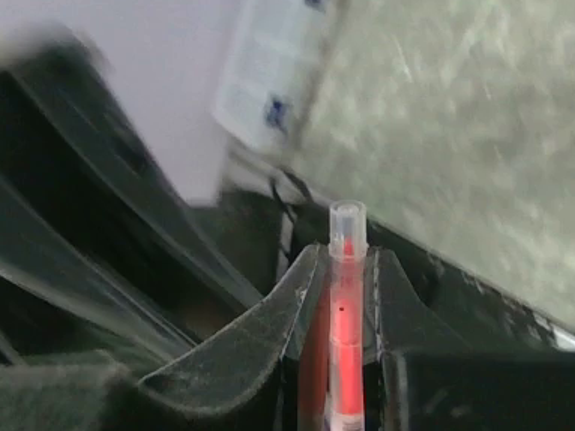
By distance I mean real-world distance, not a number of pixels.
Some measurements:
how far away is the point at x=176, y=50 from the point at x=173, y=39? 1.1 centimetres
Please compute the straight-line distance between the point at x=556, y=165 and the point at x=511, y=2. 12.5 centimetres
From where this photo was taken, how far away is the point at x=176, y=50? 71.2 centimetres
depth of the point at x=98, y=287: 17.2 centimetres
